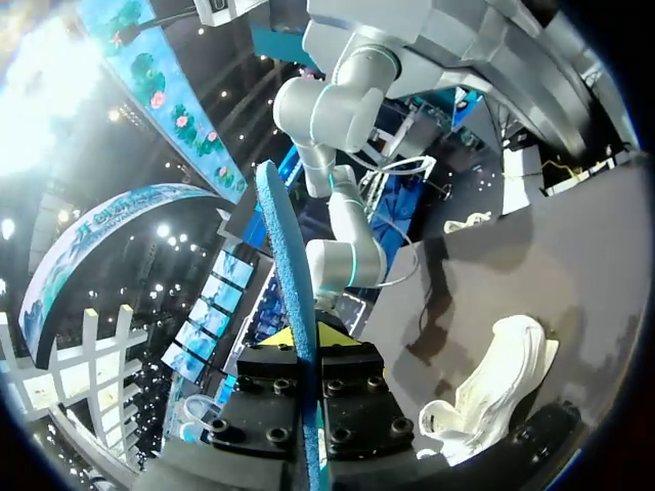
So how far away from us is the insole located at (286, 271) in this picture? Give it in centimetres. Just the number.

7.7

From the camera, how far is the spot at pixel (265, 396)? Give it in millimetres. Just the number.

61

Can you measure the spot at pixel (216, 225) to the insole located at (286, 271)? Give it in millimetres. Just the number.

6913

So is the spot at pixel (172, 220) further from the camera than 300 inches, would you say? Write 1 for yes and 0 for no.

0

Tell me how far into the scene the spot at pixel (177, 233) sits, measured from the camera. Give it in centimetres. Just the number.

471.3

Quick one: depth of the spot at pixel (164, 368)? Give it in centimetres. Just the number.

496.2

